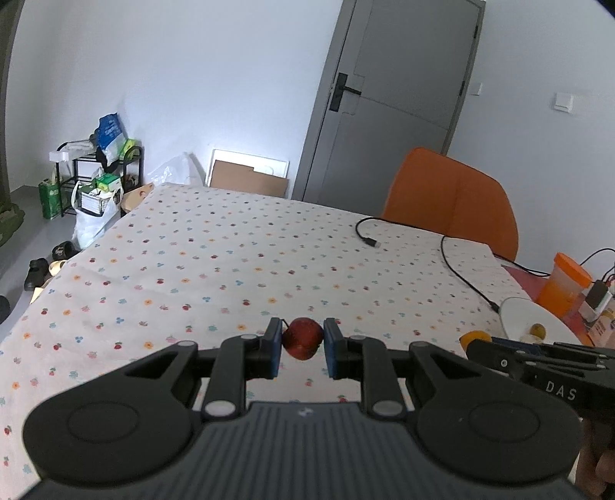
Input: Say the depth of the flowered tablecloth at pixel (231, 262).
(A) 0.14 metres (B) 0.31 metres (C) 0.21 metres
Output: B
Input: Say the depth of pixel (112, 119).
(A) 0.78 metres (B) 1.27 metres
Output: B
Input: Say the depth of the small dark red fruit at pixel (303, 338).
(A) 0.09 metres (B) 0.13 metres (C) 0.06 metres (D) 0.04 metres
Output: B
Input: Say the depth of pixel (257, 119).
(A) 1.49 metres (B) 2.18 metres (C) 1.02 metres
Output: A
Input: Say the depth of pixel (132, 95).
(A) 5.12 metres (B) 2.60 metres (C) 1.32 metres (D) 10.09 metres
Output: C
